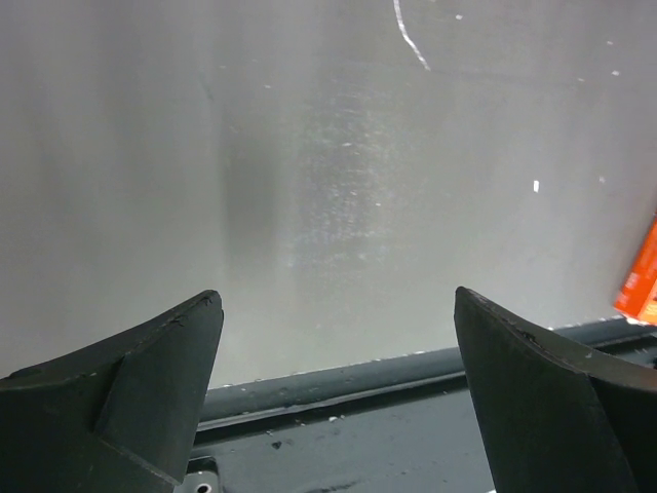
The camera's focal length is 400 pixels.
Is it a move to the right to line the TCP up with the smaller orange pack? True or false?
True

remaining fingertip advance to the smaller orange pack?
~3.9 inches

